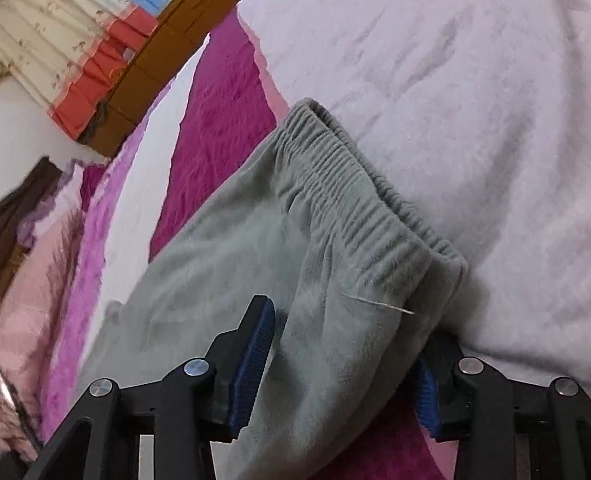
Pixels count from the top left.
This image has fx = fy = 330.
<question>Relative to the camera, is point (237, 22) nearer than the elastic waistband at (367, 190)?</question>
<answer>No</answer>
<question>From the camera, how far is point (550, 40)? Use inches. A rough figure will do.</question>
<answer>3</answer>
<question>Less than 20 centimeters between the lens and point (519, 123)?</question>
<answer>Yes</answer>
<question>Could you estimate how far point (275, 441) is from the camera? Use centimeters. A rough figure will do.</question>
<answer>10</answer>
